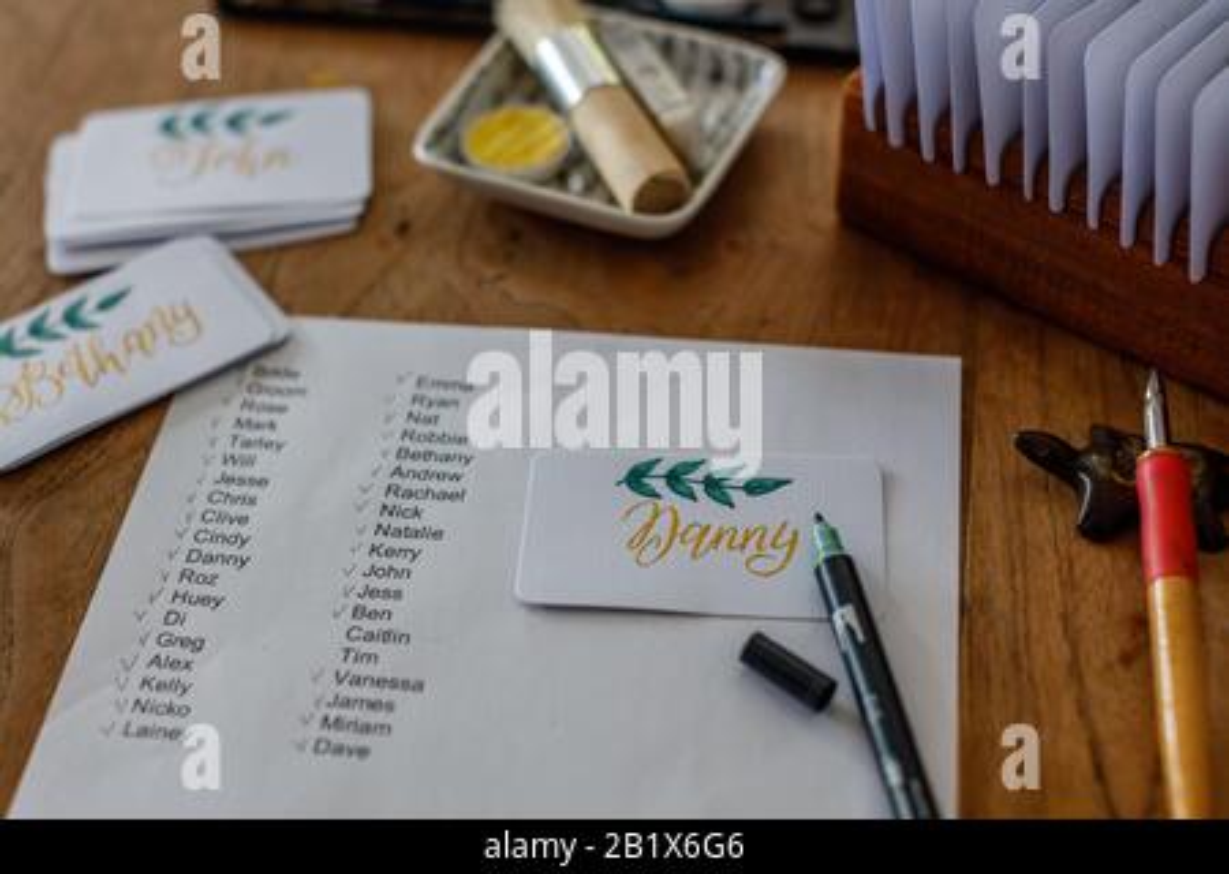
Can you estimate how far the round yellow ink pan at pixel <517, 143> is from point <36, 334>? A rough figure will do.
Around 16 cm.
Which one is deeper in the image, the name tag card at pixel <692, 533> or the round yellow ink pan?
The round yellow ink pan.
Compared with point <36, 334>, is the green brush pen at pixel <872, 678> closer to the camera? Answer yes or no.
Yes.
Range to point <1200, 495>? A rough figure will do.
Around 56 cm.
Less than 140 cm between the lens and point <757, 301>? Answer yes or no.
Yes.
What's the camera depth reading for point <954, 503>? A rough figure will do.
Around 58 cm.
